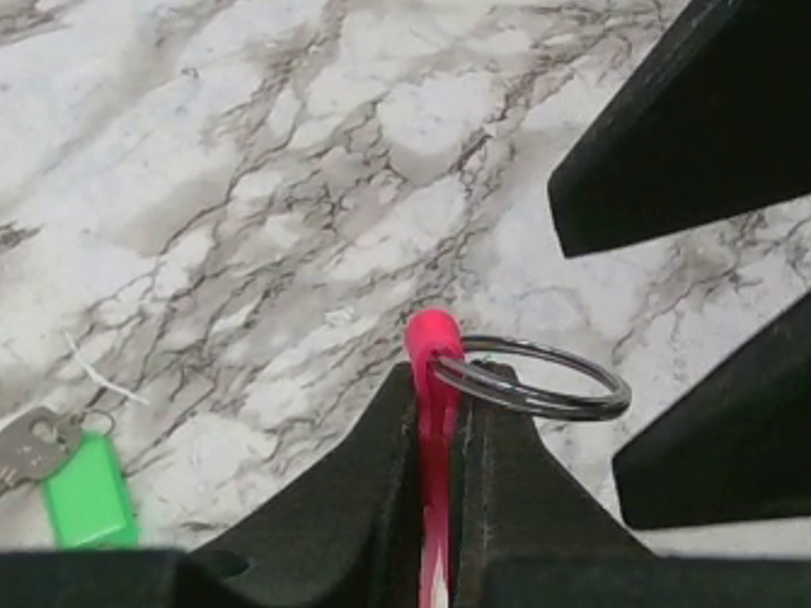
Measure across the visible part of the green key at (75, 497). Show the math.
Actual span ≈ 2.3 cm
Edges: (45, 505), (125, 485)
Span in pixels = sqrt((125 - 45)^2 + (505 - 485)^2) = 82 px
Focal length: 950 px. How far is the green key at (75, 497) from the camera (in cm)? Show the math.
Depth = focal length * actual span / span in pixels = 950 * 2.3 / 82 = 26.6 cm
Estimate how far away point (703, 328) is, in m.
0.368
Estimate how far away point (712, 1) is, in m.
0.134
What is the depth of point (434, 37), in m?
0.455
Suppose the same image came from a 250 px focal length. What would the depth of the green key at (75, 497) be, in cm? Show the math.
Depth = focal length * actual span / span in pixels = 250 * 2.3 / 82 = 7.0 cm
